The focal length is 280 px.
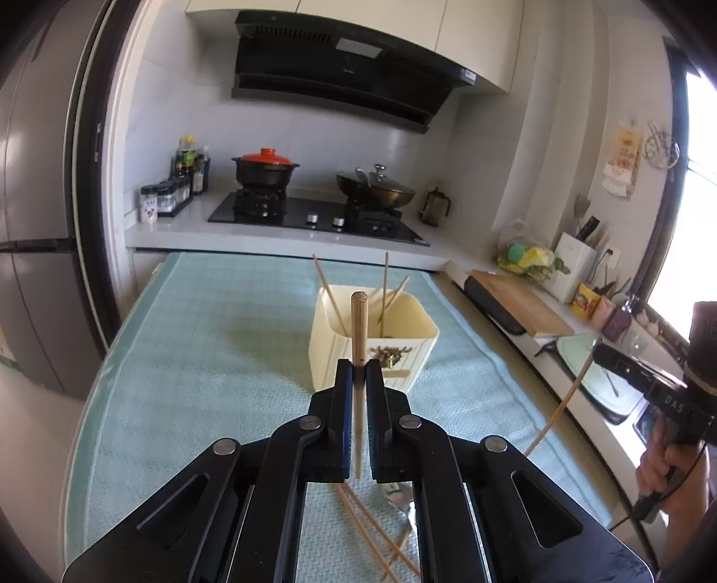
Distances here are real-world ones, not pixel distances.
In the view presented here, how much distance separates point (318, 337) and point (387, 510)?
256 millimetres

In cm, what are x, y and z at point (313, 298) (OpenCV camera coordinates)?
(-9.7, 0.2, 62.3)

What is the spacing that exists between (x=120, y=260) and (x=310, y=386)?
664 millimetres

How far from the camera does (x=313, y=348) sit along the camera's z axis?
420 mm

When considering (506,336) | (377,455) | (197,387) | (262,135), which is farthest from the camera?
(262,135)

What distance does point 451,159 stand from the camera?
1216mm

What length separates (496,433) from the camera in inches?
15.20

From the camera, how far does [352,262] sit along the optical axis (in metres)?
0.82

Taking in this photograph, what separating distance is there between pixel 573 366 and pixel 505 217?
0.71 meters

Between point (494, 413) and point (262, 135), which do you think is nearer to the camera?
point (494, 413)

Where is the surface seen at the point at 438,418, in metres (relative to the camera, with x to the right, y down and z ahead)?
(0.131, 0.193, 0.398)

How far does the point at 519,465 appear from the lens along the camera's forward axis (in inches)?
2.12

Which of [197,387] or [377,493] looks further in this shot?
[197,387]

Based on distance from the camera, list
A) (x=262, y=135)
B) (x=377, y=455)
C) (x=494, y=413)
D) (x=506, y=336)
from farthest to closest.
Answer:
(x=262, y=135), (x=506, y=336), (x=494, y=413), (x=377, y=455)

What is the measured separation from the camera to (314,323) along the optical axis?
424mm

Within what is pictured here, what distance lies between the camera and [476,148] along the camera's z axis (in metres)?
1.05

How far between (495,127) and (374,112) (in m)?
0.53

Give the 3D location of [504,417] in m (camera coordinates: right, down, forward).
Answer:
(0.269, 0.219, 0.418)

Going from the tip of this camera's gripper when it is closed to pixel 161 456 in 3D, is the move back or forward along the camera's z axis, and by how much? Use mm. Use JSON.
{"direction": "forward", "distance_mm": 103}

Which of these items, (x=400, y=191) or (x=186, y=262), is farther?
(x=400, y=191)

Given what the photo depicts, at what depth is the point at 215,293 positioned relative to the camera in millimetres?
541

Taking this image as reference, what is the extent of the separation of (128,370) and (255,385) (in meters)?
0.22

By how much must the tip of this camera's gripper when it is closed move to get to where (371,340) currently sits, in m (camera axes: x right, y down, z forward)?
(0.018, 0.018, 0.204)

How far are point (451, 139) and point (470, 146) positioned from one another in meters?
0.17

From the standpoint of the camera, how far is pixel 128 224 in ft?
1.90

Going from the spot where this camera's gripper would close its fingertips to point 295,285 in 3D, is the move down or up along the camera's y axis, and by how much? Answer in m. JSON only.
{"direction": "up", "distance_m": 0.061}

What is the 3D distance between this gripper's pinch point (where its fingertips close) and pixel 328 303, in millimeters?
290
